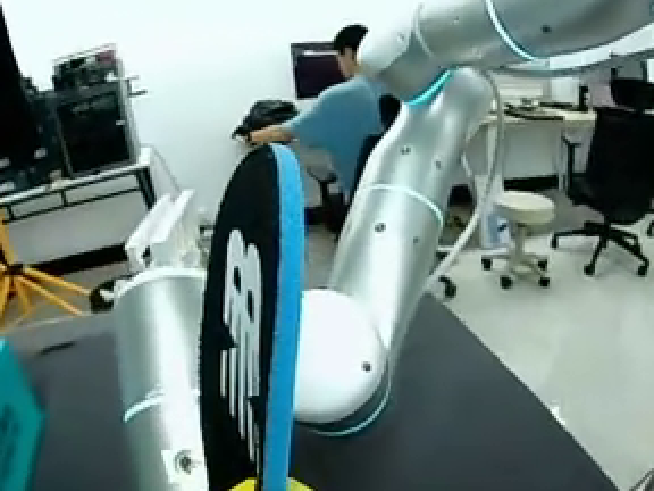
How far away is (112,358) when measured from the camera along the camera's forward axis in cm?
70.8

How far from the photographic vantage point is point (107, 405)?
59.9 cm

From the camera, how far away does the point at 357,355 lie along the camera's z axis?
0.334 metres

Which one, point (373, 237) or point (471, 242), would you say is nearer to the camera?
point (373, 237)

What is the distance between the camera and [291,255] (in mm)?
107

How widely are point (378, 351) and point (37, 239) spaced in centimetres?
310.6

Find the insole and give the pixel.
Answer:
(253, 335)

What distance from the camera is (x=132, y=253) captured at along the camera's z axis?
2.173 metres

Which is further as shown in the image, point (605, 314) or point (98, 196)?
point (98, 196)

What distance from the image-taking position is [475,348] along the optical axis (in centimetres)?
68.3

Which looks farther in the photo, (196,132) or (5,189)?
(196,132)

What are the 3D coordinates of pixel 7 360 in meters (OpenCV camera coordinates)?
(-0.411, 0.141, 0.508)

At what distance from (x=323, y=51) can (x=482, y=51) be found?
2.599 metres

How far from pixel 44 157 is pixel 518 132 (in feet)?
10.787

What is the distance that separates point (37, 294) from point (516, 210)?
263.4cm

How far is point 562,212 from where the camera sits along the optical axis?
127.11 inches

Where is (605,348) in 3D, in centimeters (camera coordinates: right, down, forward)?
(124.1, 41.5, 183.0)

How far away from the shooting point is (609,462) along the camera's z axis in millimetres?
1264
